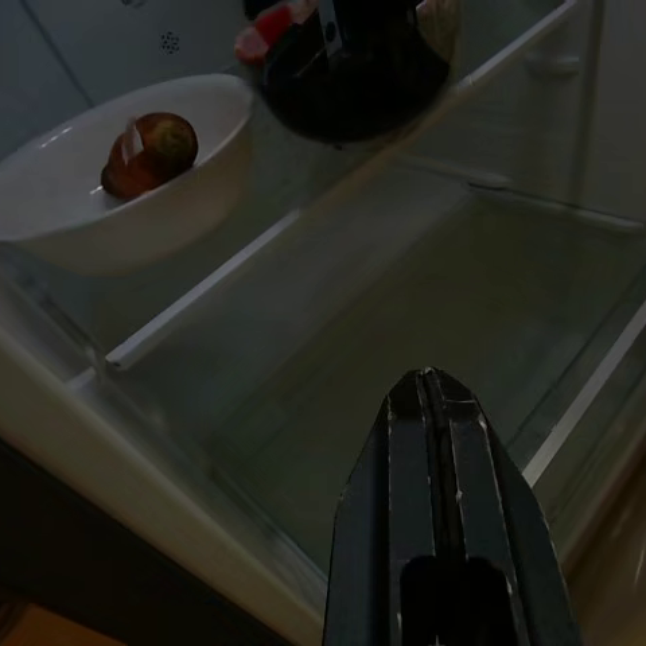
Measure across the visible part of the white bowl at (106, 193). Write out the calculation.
Physical size ≈ 12.2 cm
Edge pixels: (11, 241), (247, 123)
Size in pixels = √((247 − 11)² + (241 − 123)²) = 264 px
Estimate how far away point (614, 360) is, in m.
0.41
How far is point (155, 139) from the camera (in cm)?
23.4
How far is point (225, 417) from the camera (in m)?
0.53
